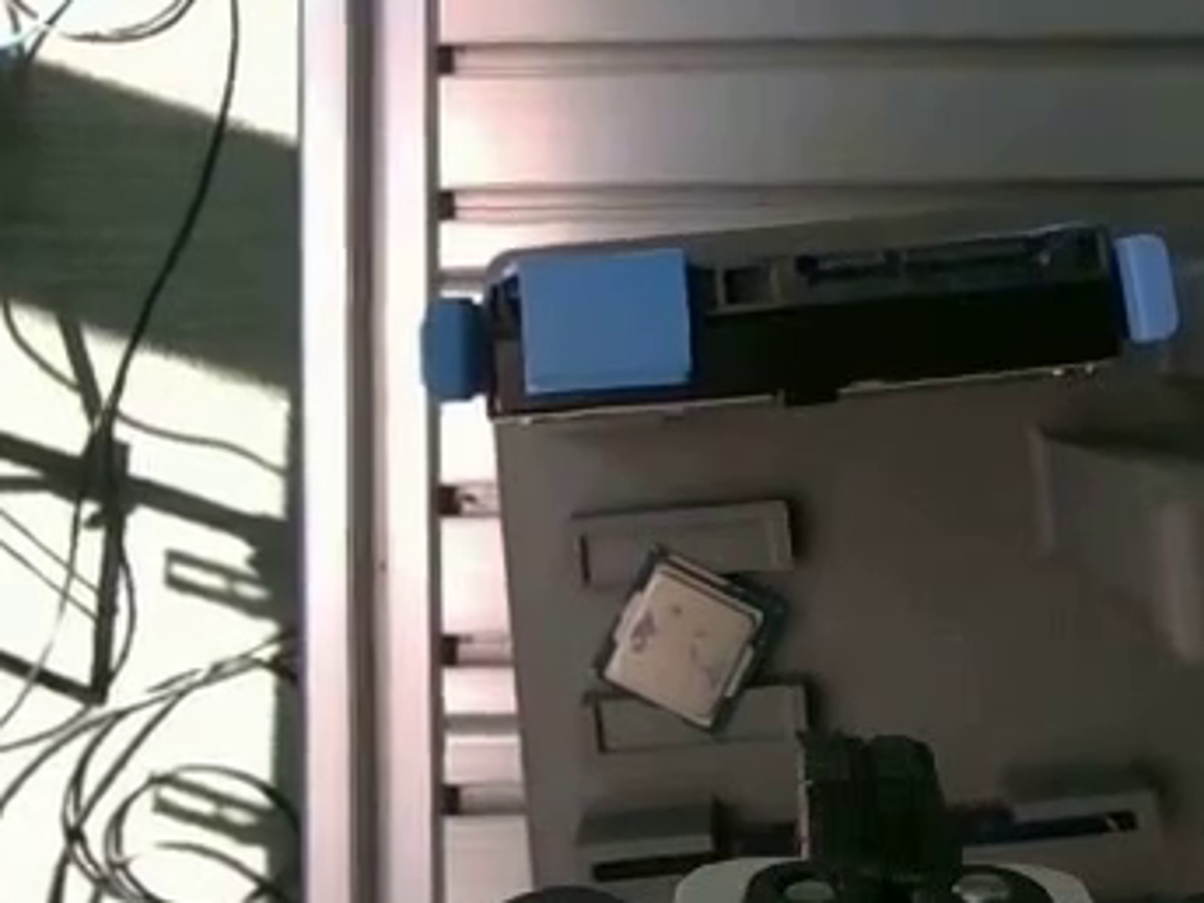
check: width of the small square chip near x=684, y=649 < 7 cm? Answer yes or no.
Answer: Yes
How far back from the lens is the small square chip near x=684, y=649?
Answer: It's roughly 35.1 cm from the lens.
